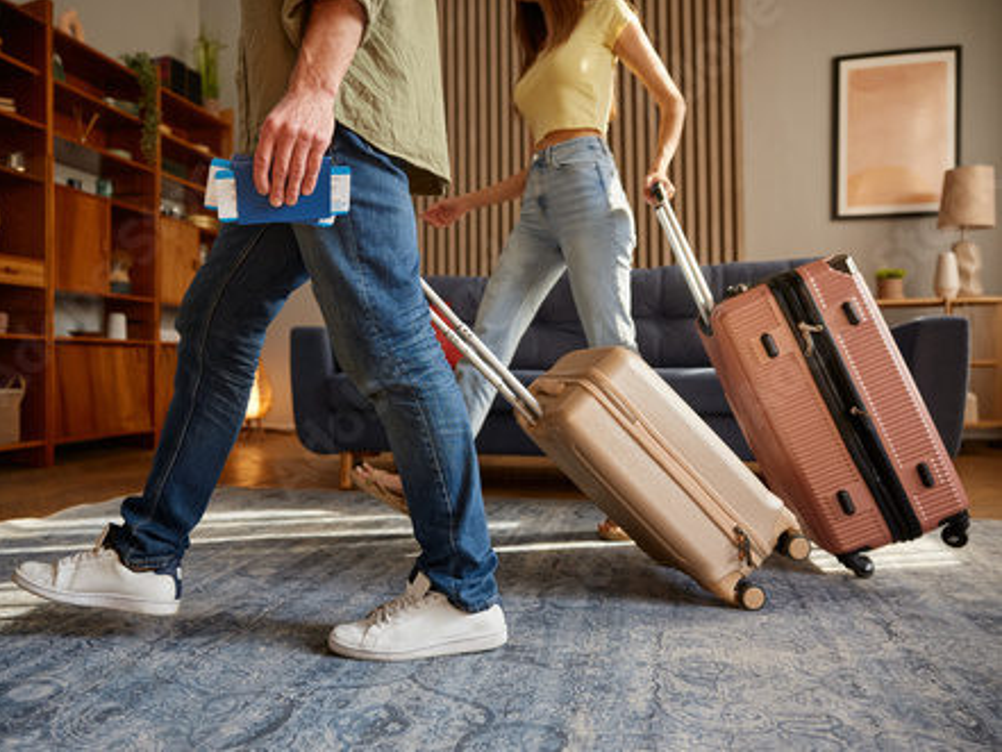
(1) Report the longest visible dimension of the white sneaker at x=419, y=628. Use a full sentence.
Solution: The longest side of the white sneaker at x=419, y=628 is approximately 0.9 feet.
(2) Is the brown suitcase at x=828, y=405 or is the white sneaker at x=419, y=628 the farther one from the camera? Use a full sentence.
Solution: Of the brown suitcase at x=828, y=405 and the white sneaker at x=419, y=628, the one with the larger depth is the brown suitcase.
